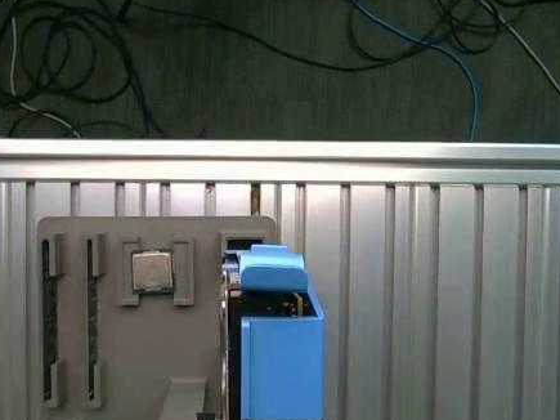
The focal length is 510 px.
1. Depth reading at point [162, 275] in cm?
42.1 cm
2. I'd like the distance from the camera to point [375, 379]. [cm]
45.6 cm
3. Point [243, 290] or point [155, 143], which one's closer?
point [243, 290]
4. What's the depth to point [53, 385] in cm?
39.9 cm
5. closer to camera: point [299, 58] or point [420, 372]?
point [420, 372]
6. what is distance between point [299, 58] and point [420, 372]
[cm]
100.8 cm
